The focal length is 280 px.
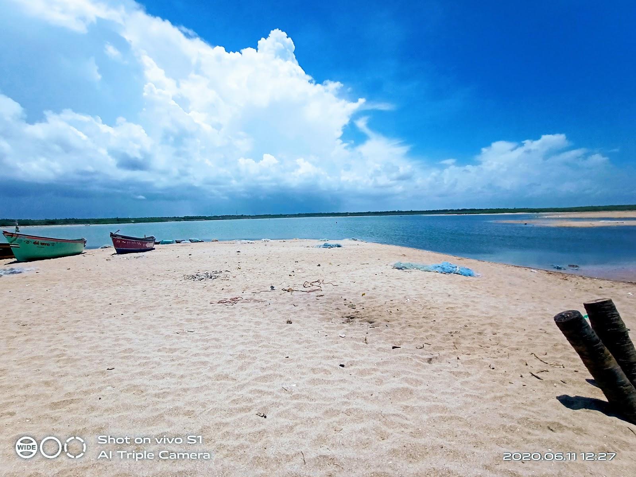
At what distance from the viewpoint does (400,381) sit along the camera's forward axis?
13.1 ft

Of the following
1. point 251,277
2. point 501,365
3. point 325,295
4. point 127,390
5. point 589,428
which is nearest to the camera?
point 589,428

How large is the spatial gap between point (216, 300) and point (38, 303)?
198 inches

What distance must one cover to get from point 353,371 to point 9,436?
3985 millimetres

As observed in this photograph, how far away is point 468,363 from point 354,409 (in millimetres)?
2394

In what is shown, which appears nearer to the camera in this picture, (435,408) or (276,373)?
(435,408)

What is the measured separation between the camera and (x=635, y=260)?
16.4 meters

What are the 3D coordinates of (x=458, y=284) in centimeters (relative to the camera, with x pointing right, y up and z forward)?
(475, -157, 945)

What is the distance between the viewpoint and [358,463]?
2596 millimetres

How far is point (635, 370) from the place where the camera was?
3.25 m

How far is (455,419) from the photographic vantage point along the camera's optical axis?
3.20m

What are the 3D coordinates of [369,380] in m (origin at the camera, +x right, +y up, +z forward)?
(0.74, -2.05, 4.04)

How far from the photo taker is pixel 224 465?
2.59 meters

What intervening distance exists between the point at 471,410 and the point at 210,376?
11.5 ft

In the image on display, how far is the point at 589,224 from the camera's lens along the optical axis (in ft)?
161

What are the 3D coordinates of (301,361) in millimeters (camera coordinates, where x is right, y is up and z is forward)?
(-268, -2003, 4523)

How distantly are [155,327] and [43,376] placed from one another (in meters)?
2.02

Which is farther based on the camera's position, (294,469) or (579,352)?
(579,352)

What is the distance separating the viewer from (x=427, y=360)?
15.4 feet

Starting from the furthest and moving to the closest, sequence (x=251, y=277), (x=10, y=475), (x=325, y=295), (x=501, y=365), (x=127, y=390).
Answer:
(x=251, y=277) → (x=325, y=295) → (x=501, y=365) → (x=127, y=390) → (x=10, y=475)

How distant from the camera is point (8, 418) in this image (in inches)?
124

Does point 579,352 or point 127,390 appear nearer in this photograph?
point 579,352

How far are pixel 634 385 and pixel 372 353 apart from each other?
322 cm
